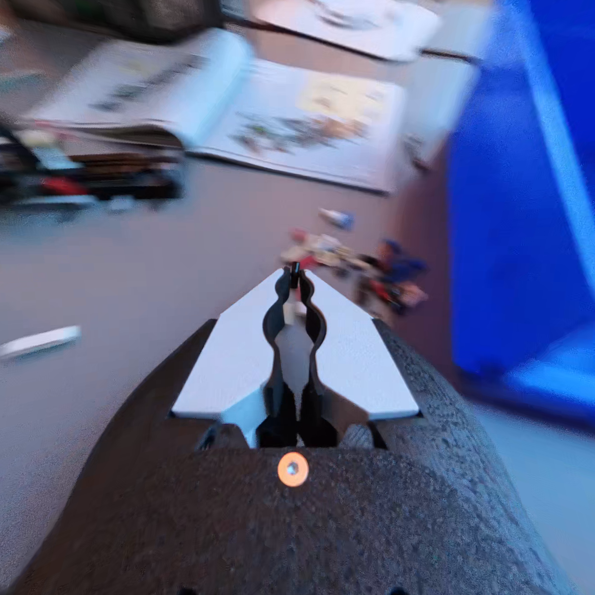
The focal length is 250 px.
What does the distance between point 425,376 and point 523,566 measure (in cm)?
3.8

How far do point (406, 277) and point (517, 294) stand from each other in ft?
0.259

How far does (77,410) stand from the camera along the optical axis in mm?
155

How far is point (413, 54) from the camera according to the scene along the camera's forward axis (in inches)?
13.23

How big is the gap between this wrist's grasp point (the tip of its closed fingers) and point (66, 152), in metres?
0.278

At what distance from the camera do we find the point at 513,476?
0.144m

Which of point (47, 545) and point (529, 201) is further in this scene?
point (529, 201)

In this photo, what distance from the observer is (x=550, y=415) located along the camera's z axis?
15.8 centimetres

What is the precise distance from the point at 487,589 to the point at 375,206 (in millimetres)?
232

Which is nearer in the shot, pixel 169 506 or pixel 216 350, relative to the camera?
pixel 169 506

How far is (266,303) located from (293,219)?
5.32 inches

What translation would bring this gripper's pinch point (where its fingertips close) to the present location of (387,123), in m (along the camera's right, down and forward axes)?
(0.099, -0.174, 0.119)

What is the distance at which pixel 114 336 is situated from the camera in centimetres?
17.4

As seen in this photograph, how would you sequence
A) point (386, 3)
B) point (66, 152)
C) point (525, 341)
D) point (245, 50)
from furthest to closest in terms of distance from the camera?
point (386, 3) → point (245, 50) → point (66, 152) → point (525, 341)

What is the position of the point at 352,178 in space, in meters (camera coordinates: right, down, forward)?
(0.052, -0.113, 0.237)

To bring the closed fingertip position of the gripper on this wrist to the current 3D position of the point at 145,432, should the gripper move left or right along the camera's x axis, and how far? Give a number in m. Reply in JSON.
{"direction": "left", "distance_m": 0.035}

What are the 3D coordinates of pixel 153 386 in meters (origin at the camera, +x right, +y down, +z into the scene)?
(-0.041, 0.025, 0.070)

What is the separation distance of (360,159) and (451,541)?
0.275 m

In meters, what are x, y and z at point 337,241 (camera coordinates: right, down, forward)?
(0.034, -0.047, 0.210)

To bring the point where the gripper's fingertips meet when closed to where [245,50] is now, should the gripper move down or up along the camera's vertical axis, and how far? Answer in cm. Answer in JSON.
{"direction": "up", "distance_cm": 28.5}

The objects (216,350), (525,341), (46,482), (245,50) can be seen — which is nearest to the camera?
(216,350)

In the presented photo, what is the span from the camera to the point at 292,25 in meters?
0.354

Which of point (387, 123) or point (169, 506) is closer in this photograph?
point (169, 506)

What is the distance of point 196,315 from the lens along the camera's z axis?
0.182m

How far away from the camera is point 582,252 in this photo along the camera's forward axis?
8.7cm

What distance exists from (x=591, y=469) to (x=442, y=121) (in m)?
0.325

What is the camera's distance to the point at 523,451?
0.491 ft
